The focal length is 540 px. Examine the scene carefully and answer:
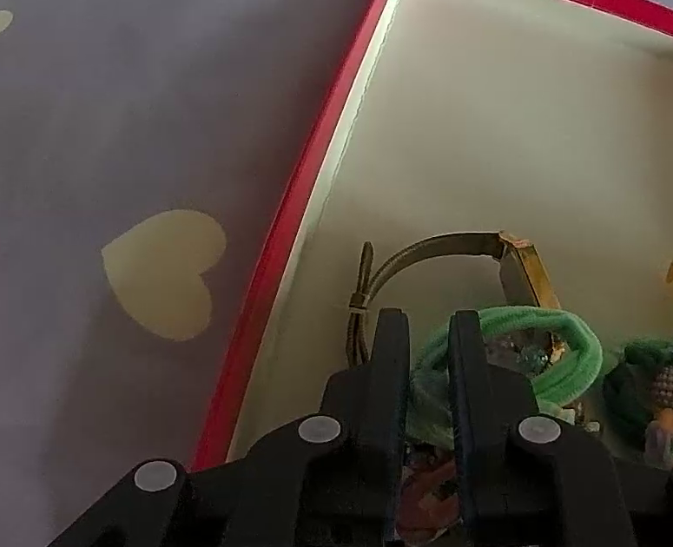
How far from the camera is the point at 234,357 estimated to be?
0.410ft

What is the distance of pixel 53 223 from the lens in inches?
5.91

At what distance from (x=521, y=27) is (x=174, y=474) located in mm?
228

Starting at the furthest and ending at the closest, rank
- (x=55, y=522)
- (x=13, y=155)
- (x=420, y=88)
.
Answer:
(x=420, y=88), (x=13, y=155), (x=55, y=522)

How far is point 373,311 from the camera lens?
0.155 metres

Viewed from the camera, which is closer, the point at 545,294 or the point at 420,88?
the point at 545,294

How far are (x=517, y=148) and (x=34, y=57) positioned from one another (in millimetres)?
191

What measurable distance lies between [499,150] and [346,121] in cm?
5.8

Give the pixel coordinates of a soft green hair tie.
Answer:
[540,350]

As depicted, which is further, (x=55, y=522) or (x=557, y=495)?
(x=55, y=522)

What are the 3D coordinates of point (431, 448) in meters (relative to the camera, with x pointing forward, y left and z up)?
(0.117, -0.020, -0.040)

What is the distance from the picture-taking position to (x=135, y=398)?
0.439 ft

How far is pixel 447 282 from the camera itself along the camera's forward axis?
162 mm

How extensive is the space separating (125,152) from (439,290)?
0.360 ft

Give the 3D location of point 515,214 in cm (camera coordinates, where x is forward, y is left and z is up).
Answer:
(17.5, -6.1, 2.0)

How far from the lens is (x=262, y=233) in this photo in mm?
159

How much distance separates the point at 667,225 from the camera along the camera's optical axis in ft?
0.578

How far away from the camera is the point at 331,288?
158 mm
